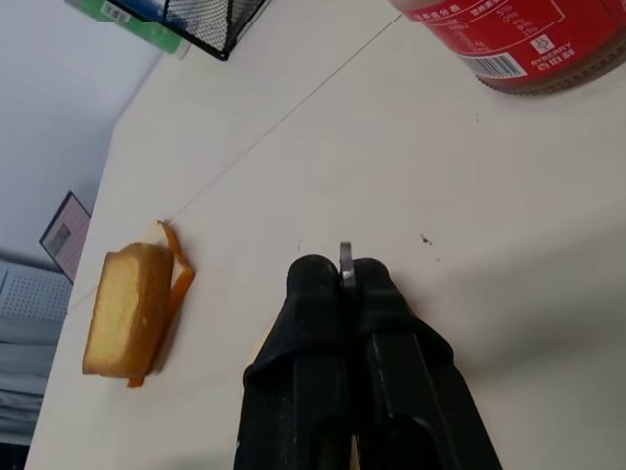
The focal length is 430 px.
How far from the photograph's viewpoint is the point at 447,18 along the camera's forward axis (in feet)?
0.401

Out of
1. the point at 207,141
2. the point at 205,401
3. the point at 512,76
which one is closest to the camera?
the point at 512,76

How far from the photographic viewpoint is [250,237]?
0.871 feet

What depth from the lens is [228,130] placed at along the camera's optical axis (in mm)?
352

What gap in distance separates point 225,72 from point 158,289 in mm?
219

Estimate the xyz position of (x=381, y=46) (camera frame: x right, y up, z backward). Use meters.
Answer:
(0.035, 0.096, -0.225)

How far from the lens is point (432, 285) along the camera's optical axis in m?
0.152

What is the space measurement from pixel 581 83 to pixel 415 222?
0.068 m

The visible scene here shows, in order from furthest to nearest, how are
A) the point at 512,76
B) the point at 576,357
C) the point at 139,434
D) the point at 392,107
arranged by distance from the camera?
1. the point at 139,434
2. the point at 392,107
3. the point at 512,76
4. the point at 576,357

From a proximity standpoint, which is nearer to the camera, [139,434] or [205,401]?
[205,401]

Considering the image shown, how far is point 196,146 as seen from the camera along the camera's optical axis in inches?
15.84

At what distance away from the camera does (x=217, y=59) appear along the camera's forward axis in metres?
0.411

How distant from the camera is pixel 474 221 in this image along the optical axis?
148 millimetres

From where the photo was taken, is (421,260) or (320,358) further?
(421,260)

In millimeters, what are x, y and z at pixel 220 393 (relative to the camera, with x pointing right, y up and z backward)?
(-51, -87, -232)

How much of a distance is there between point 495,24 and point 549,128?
41mm

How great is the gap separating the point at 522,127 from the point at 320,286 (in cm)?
10.6

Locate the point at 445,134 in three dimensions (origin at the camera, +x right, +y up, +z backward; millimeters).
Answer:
(52, 39, -171)

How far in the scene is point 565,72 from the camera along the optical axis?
130mm

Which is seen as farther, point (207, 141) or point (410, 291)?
point (207, 141)

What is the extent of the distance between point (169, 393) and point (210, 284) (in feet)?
0.256

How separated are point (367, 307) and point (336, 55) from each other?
218 millimetres

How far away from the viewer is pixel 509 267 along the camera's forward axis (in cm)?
13.3
